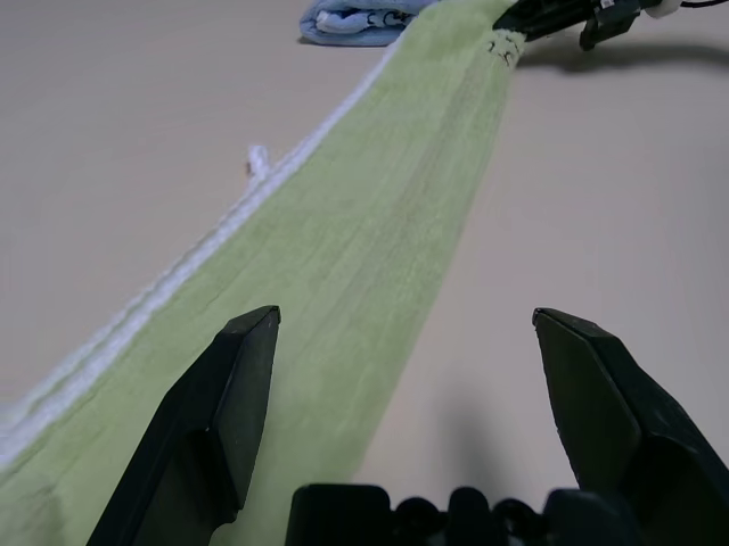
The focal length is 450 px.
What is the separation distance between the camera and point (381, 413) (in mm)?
180

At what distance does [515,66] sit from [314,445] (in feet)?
1.25

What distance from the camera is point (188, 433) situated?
7.3cm

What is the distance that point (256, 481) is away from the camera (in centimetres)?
15.6

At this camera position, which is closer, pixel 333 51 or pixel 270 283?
pixel 270 283

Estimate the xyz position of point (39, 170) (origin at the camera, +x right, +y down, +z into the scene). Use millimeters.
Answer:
(-228, -77, 313)

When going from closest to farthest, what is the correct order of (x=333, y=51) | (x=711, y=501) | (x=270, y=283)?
(x=711, y=501) → (x=270, y=283) → (x=333, y=51)

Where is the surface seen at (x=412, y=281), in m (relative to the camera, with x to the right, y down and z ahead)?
(0.024, 0.001, 0.218)

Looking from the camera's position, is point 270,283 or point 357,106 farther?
point 357,106

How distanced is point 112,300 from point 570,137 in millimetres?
310

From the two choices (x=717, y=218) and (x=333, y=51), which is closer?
(x=717, y=218)

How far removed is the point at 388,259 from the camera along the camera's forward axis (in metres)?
0.23

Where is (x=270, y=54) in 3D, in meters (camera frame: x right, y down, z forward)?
(-0.093, -0.225, 0.447)

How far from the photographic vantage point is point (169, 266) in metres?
0.24

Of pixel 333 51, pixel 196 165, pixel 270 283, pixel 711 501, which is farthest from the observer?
pixel 333 51

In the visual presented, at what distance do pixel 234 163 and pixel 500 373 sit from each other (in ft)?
0.73

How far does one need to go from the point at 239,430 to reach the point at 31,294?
20.6 cm

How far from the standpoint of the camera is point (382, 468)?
166 mm

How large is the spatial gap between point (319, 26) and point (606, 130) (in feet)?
0.93

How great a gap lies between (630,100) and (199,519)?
1.344 feet

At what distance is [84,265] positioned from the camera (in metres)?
0.24

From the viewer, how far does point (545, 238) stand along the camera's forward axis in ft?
0.81

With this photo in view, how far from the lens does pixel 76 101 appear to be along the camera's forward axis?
38.8 centimetres
